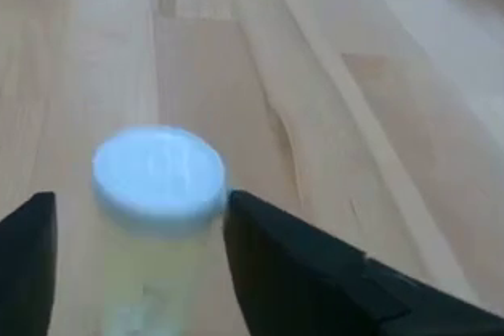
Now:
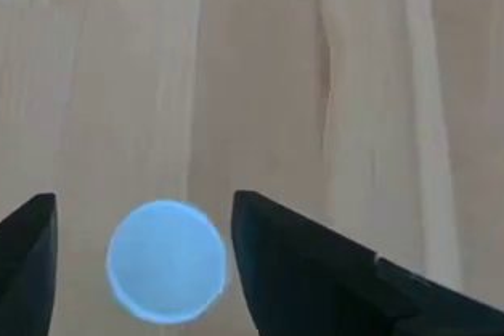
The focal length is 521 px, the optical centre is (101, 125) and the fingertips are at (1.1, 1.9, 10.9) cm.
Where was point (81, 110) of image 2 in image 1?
[47, 174]
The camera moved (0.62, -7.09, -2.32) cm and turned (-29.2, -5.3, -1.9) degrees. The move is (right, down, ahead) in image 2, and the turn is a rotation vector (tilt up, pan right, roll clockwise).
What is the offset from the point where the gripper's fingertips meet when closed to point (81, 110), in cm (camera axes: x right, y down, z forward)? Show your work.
Match in image 1: (47, 174)
Lens distortion: small
Corrected for the turn = (47, 174) rotated by (29.2, 5.3, 1.9) degrees = (97, -106)
Shift in y = -106 - 110 = -216 px
Pixels from centre = -106 - 125 = -231 px
Depth = (focal length * move down - pixels from centre * move ahead) / shift = (521 * (-7.09) - (-231) * (-2.32)) / (-216) = (-3693.89 - 535.92) / (-216) = -4229.81 / (-216) = 19.6 cm
Right of the camera = (x - centre x) * depth / focal length = (81 - 101) * 19.6 / 521 = -0.8 cm
Down from the camera = (y - centre y) * depth / focal length = (110 - 125) * 19.6 / 521 = -0.6 cm
From the fingertips = (right, down, depth) - fingertips = (-0.8, -0.6, 19.6) - (1.1, 1.9, 10.9) = (-1.9, -2.5, 8.7) cm
Between the fingers? no
